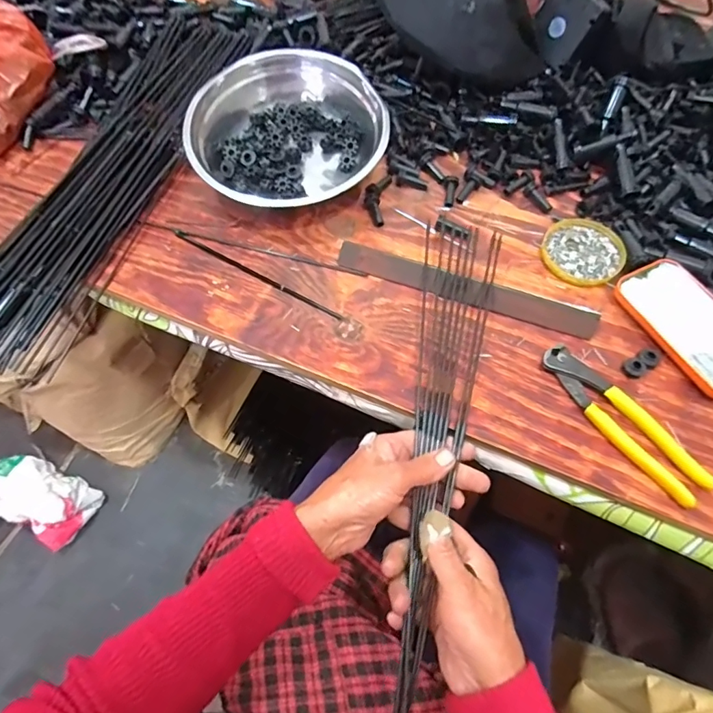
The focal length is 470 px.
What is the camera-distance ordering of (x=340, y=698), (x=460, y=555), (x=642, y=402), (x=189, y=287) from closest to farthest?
(x=460, y=555) < (x=340, y=698) < (x=642, y=402) < (x=189, y=287)

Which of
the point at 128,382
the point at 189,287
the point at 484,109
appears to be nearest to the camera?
the point at 189,287

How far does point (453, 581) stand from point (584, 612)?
880 millimetres

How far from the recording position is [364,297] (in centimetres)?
48.8

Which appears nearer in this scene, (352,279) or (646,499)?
(646,499)

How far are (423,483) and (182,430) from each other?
96.6cm

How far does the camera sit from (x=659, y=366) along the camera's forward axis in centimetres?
44.4

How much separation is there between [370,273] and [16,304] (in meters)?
0.356

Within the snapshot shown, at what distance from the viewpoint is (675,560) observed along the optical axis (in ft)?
3.270

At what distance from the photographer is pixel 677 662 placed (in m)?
0.967

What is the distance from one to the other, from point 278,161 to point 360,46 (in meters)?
0.257

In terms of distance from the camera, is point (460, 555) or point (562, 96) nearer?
point (460, 555)

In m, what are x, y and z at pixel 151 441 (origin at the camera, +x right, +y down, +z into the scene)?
(-0.507, 0.211, 1.157)

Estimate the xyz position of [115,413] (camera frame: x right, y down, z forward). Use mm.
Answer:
(-531, 126, 1031)

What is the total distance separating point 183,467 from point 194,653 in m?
0.887

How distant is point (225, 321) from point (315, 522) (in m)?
0.231

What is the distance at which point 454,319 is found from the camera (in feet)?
1.495

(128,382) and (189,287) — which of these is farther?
(128,382)

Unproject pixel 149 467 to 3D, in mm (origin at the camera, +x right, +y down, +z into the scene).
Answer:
(-513, 276, 1159)

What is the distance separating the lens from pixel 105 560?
1097 mm

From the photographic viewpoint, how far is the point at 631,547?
104.0cm

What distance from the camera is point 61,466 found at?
3.836ft

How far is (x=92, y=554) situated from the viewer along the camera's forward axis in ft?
3.589
